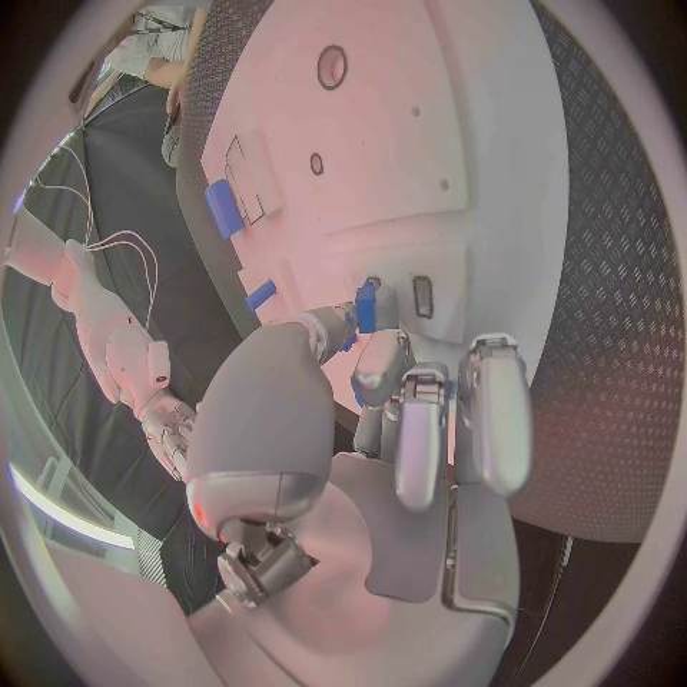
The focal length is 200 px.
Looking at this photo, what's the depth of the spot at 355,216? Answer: 4.4 in
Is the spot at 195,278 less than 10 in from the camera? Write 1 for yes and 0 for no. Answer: 0
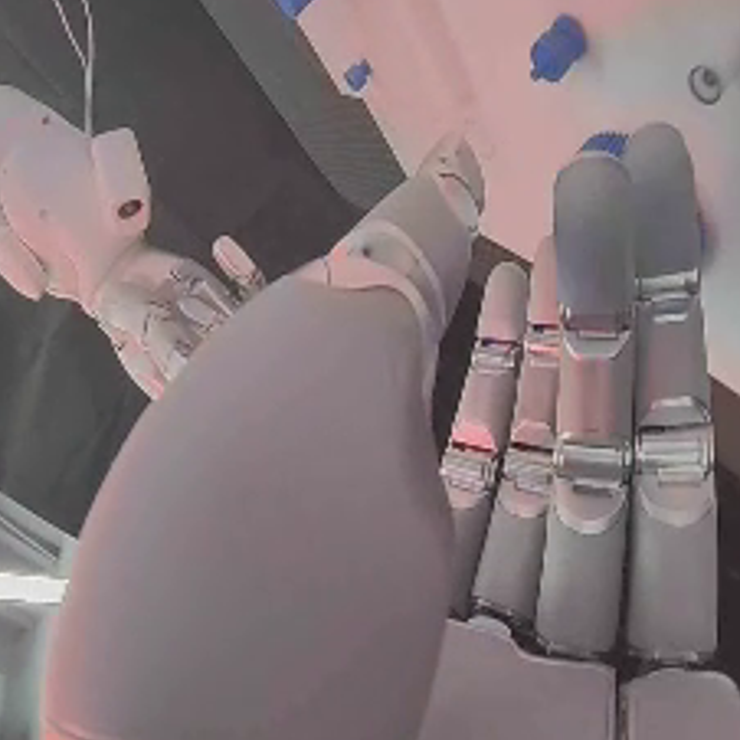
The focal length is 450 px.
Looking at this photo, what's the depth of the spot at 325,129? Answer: 19.0 in
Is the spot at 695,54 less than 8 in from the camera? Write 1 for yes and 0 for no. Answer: 1
